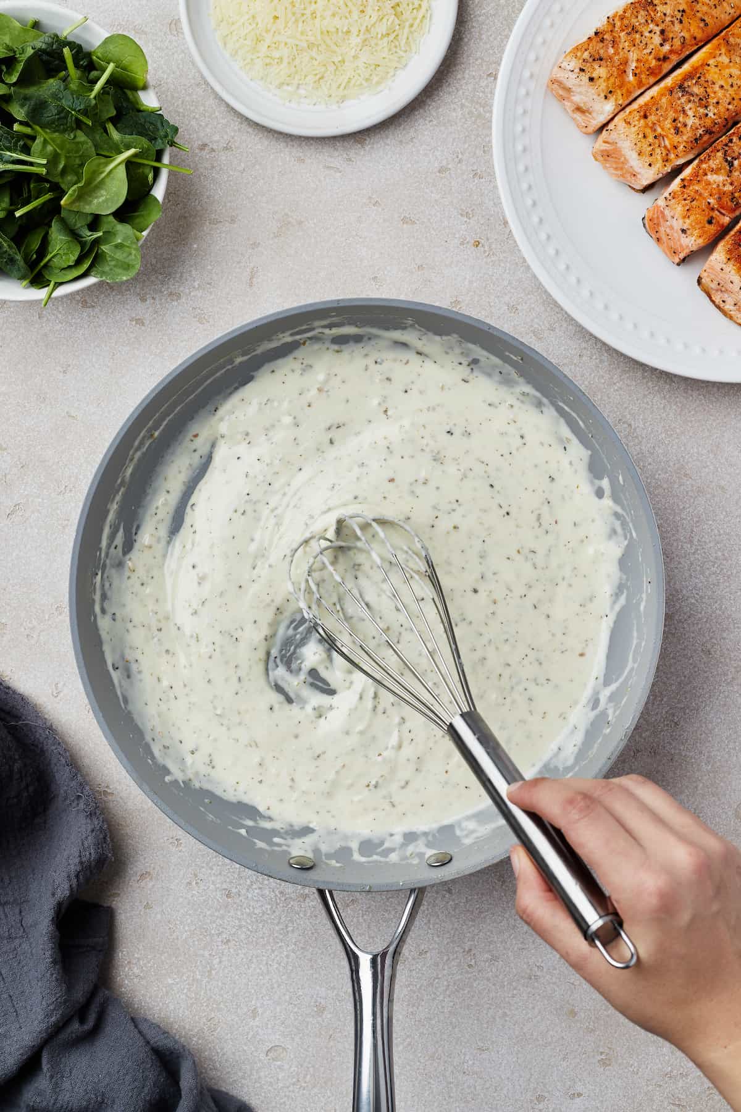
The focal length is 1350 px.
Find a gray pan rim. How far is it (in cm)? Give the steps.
Pixel: (318, 311)
Edges: (198, 839), (496, 328)
Size in pixels = sqrt((496 - 198)^2 + (839 - 328)^2) = 592 px
Actual size ≈ 29.0 cm
Distance = focal length * actual size / size in pixels = 1350 * 29.0 / 592 = 66.1 cm
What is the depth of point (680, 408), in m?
0.73
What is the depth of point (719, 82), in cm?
71.4
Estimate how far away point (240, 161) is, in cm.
72.5
